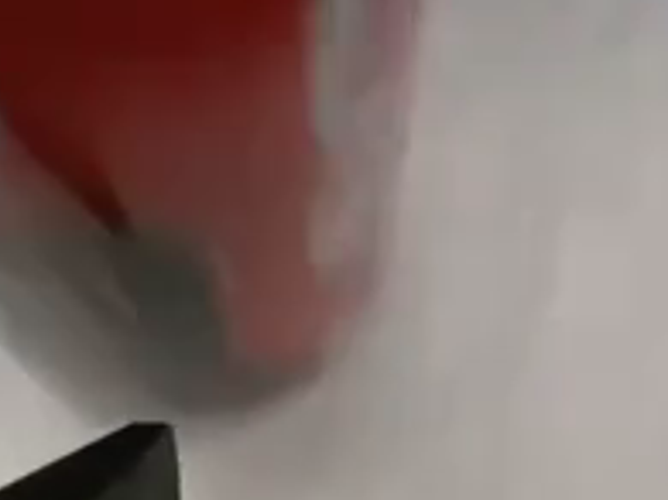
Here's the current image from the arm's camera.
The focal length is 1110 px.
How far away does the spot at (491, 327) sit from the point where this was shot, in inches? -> 7.0
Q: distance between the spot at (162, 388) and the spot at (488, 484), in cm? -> 5.2
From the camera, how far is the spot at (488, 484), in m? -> 0.169
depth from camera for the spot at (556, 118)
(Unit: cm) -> 19.0
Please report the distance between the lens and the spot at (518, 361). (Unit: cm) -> 17.5
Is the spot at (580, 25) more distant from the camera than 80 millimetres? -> Yes
